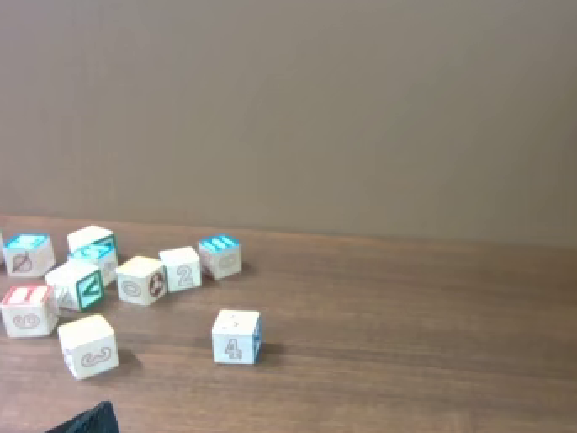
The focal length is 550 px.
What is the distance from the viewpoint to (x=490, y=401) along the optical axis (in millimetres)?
366

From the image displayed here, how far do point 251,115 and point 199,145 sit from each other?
0.229 ft

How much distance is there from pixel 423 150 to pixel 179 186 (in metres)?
0.279

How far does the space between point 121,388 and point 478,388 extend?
254 mm

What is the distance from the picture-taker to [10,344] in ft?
1.480

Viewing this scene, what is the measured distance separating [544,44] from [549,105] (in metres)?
0.063

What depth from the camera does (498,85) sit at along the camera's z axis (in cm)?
54.7

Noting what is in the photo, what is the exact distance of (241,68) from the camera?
58.9cm

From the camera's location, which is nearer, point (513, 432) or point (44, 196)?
point (513, 432)

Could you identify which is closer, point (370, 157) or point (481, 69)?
point (481, 69)

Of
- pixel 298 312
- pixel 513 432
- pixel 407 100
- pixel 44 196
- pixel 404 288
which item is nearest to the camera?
pixel 513 432

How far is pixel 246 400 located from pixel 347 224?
0.297m

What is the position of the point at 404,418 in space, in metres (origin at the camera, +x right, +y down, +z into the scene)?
(0.079, 0.137, 0.357)

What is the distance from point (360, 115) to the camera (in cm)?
58.5

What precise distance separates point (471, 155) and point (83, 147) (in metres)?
0.431

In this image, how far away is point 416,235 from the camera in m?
0.627

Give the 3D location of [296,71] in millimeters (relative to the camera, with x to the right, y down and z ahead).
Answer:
(11, -150, 580)

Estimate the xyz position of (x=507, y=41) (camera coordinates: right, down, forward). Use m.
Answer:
(0.222, -0.178, 0.530)

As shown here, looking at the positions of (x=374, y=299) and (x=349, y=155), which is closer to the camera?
(x=374, y=299)

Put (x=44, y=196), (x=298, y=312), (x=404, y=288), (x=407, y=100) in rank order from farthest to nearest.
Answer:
(x=44, y=196), (x=407, y=100), (x=404, y=288), (x=298, y=312)

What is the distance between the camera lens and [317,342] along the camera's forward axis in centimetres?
44.2

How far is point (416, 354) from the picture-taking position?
0.422 metres

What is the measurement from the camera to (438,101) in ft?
1.854
